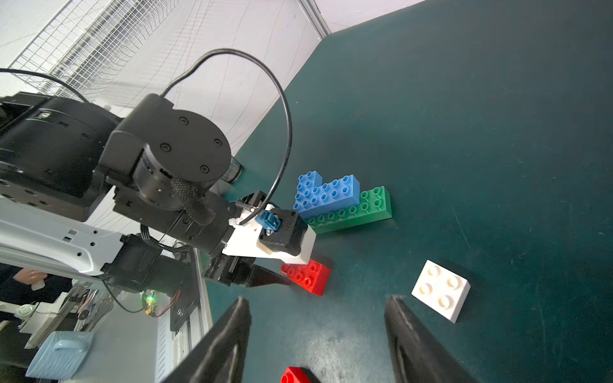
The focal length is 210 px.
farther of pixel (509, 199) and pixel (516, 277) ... Pixel (509, 199)
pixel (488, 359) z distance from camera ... 6.2 inches
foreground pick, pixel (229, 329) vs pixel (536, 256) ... Pixel (229, 329)
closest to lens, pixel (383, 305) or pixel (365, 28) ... Pixel (383, 305)
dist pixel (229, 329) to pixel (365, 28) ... 28.8 inches
